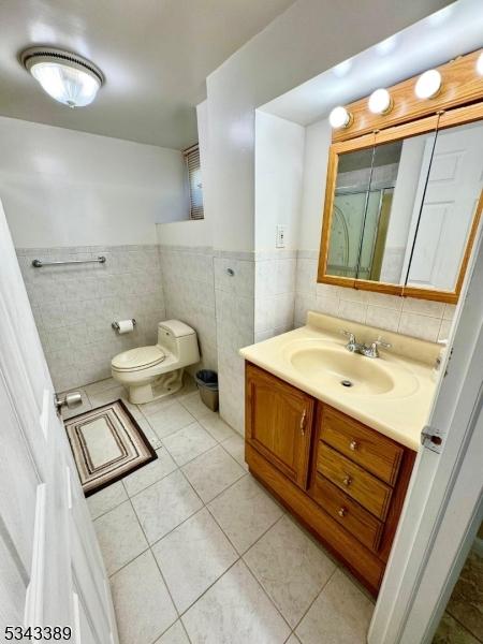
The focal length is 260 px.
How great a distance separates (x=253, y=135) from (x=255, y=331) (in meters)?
0.99

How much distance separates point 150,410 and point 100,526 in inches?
36.0

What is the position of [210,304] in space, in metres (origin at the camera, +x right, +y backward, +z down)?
(-0.25, -2.12, -0.14)

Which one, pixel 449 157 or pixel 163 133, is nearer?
pixel 449 157

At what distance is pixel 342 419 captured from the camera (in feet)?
3.16

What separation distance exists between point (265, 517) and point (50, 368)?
2.14 metres

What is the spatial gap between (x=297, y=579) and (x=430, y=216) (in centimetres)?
163

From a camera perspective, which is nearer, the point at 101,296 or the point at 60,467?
the point at 60,467

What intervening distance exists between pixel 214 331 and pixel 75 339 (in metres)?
1.31

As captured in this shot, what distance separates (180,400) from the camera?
2.34m

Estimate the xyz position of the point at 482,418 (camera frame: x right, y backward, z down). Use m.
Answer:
(0.51, -0.56, 0.20)

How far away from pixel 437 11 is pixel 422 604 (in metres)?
1.66

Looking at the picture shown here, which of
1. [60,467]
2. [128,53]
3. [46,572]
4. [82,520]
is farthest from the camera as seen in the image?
[128,53]

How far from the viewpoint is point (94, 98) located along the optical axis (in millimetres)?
1563

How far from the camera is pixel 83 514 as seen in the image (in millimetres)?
854

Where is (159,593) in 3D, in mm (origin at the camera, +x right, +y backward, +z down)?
(-342, -1098, 1128)

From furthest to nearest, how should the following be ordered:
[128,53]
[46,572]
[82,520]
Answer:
[128,53], [82,520], [46,572]

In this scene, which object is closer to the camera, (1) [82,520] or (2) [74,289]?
(1) [82,520]

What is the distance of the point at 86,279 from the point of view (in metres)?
2.34

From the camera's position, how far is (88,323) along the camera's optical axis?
2.43m

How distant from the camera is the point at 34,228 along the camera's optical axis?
2.06 m

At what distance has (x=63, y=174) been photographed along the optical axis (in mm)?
2088

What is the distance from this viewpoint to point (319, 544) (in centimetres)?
126
